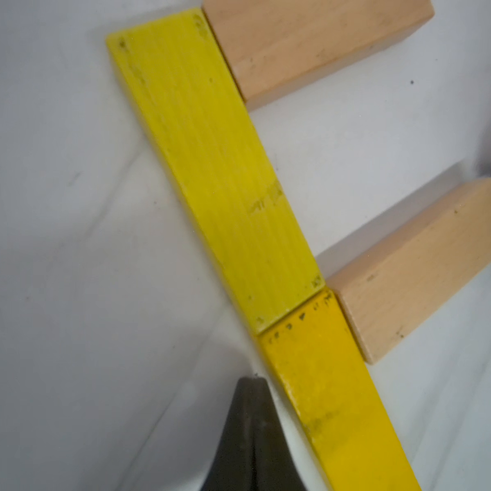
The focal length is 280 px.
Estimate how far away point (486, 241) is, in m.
0.112
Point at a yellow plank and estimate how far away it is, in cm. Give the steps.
Pixel: (170, 64)
Endpoints: (177, 187), (262, 148)
Size in the image = √((262 − 177)² + (187 − 148)²) = 94 px
Actual size ≈ 2.7 cm
Depth = focal length × actual size / size in the image = 280 × 2.7 / 94 = 8.0 cm
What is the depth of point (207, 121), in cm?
7.8
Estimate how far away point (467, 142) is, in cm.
12.6
